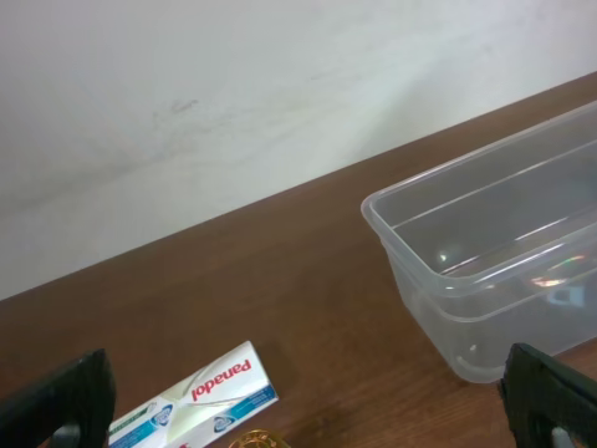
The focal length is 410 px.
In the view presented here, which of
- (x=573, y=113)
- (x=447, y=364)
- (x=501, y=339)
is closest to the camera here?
(x=501, y=339)

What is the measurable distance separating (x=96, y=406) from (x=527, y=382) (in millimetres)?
93

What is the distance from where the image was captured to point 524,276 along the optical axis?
0.21m

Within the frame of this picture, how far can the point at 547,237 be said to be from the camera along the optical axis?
0.34m

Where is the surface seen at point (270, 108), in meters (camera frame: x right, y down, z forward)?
(-0.040, -0.164, 0.577)

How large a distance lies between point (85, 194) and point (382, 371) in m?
0.49

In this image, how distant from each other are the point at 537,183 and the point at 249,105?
386 millimetres

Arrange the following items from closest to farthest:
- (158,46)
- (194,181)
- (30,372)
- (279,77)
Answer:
1. (30,372)
2. (158,46)
3. (279,77)
4. (194,181)

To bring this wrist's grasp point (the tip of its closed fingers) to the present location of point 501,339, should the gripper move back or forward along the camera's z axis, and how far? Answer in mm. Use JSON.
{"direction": "forward", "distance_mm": 138}

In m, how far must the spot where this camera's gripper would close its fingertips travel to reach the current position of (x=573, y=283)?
0.20

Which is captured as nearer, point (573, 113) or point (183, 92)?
point (573, 113)

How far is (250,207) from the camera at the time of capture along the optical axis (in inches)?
24.59

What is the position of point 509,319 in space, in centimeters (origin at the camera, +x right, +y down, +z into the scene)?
(12.0, 5.4, 22.5)

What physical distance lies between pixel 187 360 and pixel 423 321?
0.719 ft

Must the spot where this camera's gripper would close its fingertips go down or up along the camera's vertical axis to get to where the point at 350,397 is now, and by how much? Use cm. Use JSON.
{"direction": "down", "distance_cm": 8.8}

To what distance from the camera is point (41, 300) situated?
58.9 centimetres

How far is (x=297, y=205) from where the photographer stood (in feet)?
1.88

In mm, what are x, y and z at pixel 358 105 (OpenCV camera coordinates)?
(90, -176, 596)

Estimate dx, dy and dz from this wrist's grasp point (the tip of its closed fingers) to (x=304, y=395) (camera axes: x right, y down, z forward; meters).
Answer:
(0.002, 0.093, 0.203)

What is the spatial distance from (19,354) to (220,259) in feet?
0.85

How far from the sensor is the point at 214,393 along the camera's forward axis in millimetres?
291

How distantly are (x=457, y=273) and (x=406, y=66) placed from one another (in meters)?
0.36

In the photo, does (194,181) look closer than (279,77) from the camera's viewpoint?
No

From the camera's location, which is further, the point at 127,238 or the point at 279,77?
the point at 127,238

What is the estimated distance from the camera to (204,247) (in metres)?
0.56

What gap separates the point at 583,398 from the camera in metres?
0.07

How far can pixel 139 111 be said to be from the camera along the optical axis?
55.0 centimetres
